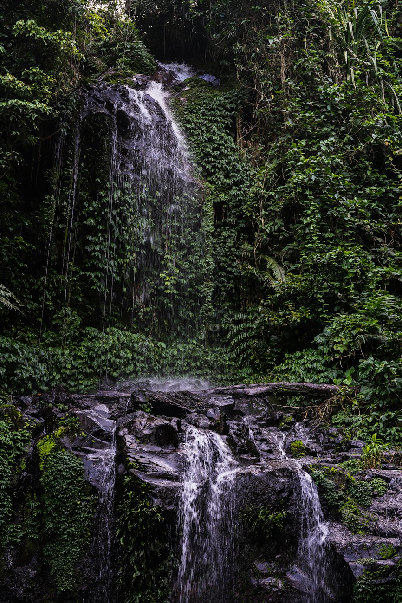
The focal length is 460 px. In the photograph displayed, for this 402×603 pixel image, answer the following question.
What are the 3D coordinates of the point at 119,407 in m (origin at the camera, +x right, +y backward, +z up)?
(-1.31, -7.30, -1.71)

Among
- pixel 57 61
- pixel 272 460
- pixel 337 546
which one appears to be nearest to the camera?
pixel 337 546

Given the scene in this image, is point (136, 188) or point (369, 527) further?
point (136, 188)

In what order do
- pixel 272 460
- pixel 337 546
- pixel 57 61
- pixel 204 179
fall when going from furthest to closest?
pixel 204 179
pixel 57 61
pixel 272 460
pixel 337 546

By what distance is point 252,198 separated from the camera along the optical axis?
1227 cm

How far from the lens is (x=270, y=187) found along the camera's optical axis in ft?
40.2

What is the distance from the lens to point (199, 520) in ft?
17.0

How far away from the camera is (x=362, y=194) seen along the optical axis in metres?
11.0

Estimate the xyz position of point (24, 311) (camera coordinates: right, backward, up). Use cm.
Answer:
(-375, -965, -22)

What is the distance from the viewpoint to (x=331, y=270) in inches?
385

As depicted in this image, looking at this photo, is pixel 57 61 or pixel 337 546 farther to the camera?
pixel 57 61

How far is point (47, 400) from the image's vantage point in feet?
23.5

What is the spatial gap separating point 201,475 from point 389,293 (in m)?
5.64

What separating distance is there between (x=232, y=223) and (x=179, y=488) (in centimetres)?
838

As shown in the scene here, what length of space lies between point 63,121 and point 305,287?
6.68m

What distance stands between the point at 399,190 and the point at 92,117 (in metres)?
7.47

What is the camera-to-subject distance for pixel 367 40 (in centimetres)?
1290

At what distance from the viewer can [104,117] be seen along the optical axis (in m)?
11.2

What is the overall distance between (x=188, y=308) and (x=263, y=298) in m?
1.91

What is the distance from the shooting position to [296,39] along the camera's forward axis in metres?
13.3

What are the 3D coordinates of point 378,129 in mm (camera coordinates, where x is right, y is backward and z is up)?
(4346, -11501, 4201)

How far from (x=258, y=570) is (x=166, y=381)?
5.76 m
